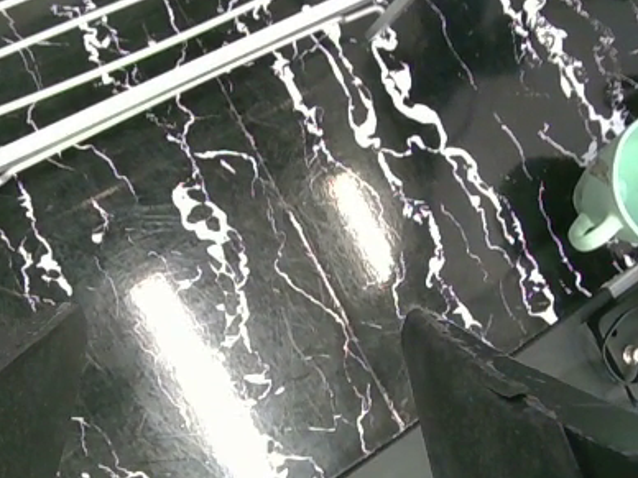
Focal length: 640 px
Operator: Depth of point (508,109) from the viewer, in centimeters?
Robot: 48.1 cm
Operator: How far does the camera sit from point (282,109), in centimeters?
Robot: 41.5 cm
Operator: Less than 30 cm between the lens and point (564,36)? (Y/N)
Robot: N
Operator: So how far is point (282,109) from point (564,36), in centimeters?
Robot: 24.3 cm
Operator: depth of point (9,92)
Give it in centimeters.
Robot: 35.3 cm
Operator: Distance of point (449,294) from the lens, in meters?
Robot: 0.441 m
